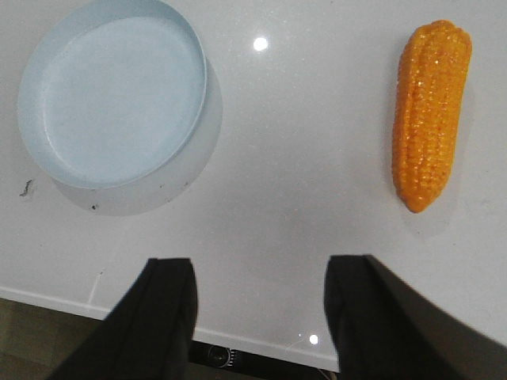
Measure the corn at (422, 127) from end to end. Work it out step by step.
Actual size ≈ 13.3 cm
Edges: (409, 209), (441, 21)
Size in the image = √((441 - 409)² + (209 - 21)²) = 191 px
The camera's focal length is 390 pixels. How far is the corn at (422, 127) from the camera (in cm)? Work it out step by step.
Depth = focal length · actual size / size in the image = 390 · 13.3 / 191 = 27.2 cm
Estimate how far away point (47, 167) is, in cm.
35.3
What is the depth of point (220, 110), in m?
0.339
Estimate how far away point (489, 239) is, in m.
0.276
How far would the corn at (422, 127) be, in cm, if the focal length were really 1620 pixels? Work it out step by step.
Depth = focal length · actual size / size in the image = 1620 · 13.3 / 191 = 112.8 cm
